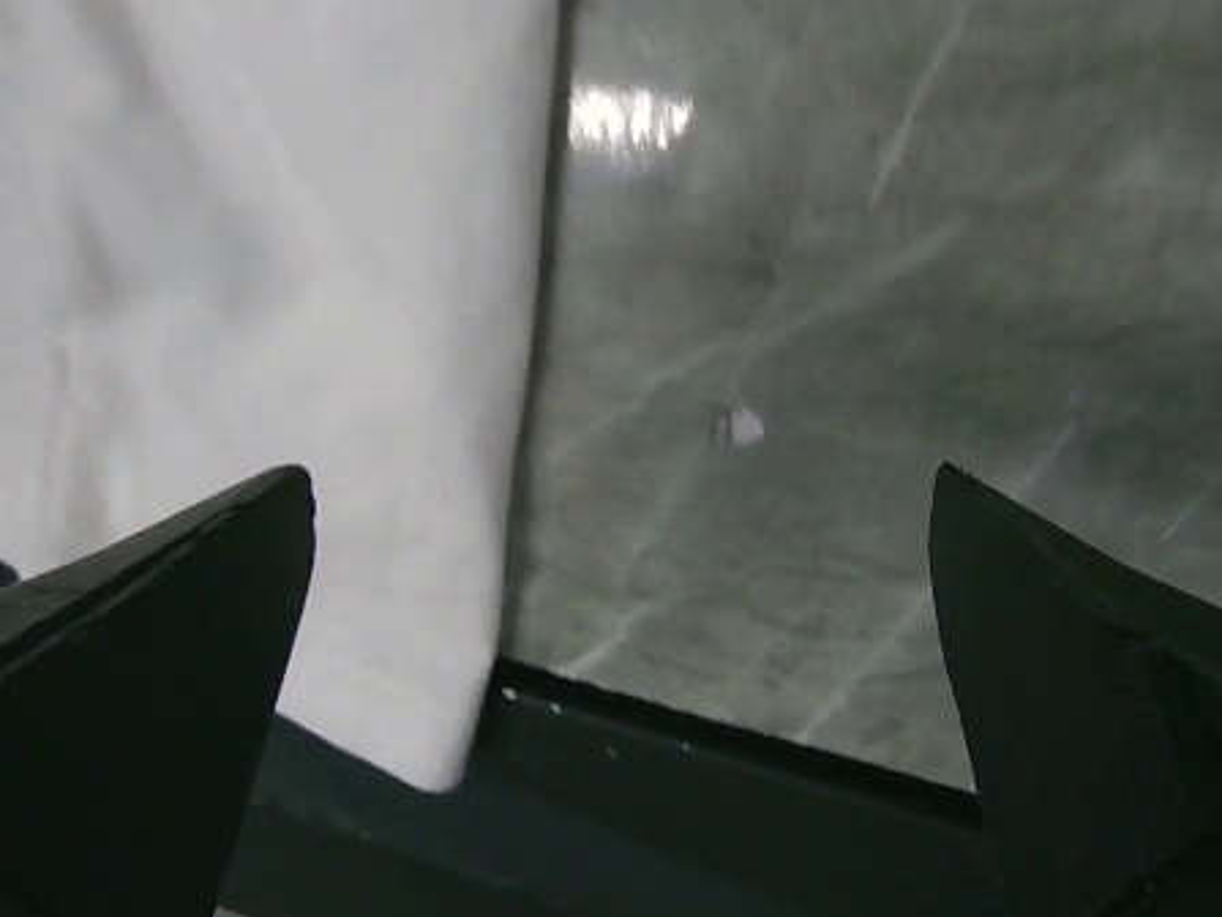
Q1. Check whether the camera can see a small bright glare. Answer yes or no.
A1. yes

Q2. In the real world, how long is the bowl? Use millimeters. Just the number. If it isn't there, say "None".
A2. None

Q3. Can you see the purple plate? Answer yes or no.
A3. no

